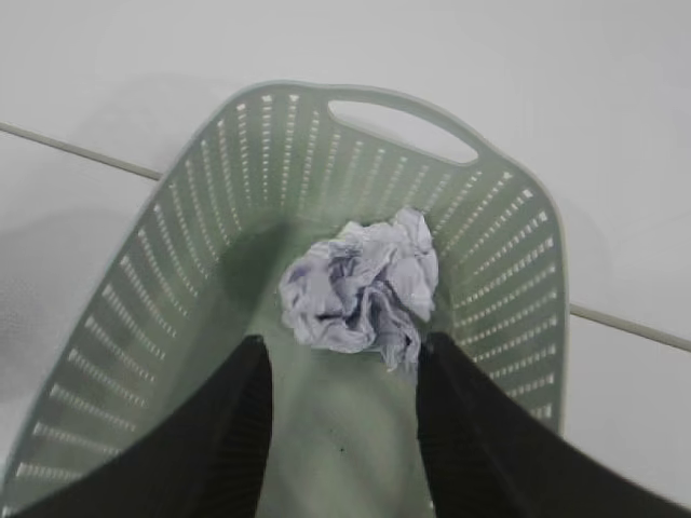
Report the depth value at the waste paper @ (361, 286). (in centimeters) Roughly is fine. Approx. 24cm
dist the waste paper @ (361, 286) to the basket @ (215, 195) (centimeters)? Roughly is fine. Approx. 8cm
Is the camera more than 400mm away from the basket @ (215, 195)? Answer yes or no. No
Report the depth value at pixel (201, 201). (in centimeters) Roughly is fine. Approx. 23cm
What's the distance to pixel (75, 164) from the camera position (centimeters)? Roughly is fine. Approx. 29cm
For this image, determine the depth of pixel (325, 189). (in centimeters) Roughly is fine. Approx. 27cm
